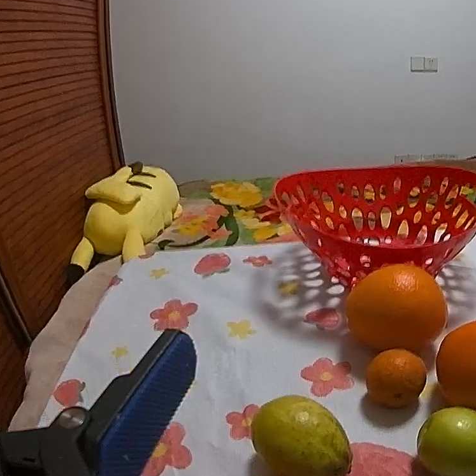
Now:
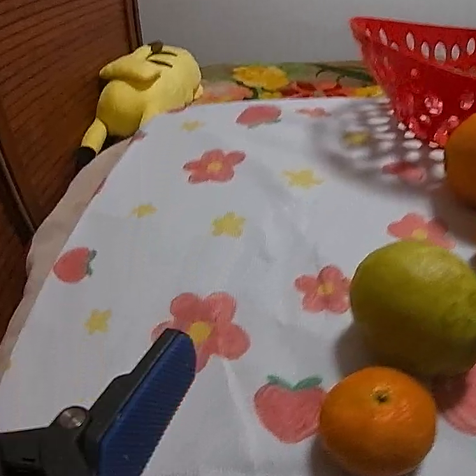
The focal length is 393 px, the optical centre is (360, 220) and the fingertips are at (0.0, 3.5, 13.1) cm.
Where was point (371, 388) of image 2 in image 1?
out of view
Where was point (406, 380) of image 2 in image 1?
out of view
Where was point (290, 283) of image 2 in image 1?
[223, 417]
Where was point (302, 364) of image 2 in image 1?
[226, 474]
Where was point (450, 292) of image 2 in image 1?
[307, 435]
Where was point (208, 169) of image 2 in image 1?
[169, 318]
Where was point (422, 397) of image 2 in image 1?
out of view
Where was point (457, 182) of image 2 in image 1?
[357, 332]
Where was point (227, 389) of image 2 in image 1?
out of view
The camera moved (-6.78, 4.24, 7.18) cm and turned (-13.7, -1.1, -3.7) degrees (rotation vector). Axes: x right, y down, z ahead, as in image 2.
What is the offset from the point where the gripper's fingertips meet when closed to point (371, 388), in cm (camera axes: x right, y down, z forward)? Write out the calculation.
Same point in image 1: out of view, so can't triangulate
Depth by eye ≈ 13.3 cm
Right of the camera ≈ 0.4 cm
Down from the camera ≈ 6.1 cm
Offset = (right, down, depth) − fingertips = (0.4, 6.1, 13.3) − (0.0, 3.5, 13.1) = (0.4, 2.6, 0.2) cm
Between the fingers? no
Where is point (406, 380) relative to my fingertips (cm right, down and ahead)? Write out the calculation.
Same point in image 1: out of view, so can't triangulate
Depth by eye ≈ 14.0 cm
Right of the camera ≈ 1.7 cm
Down from the camera ≈ 6.1 cm
Offset = (right, down, depth) − fingertips = (1.7, 6.1, 14.0) − (0.0, 3.5, 13.1) = (1.7, 2.6, 0.9) cm
Between the fingers? no
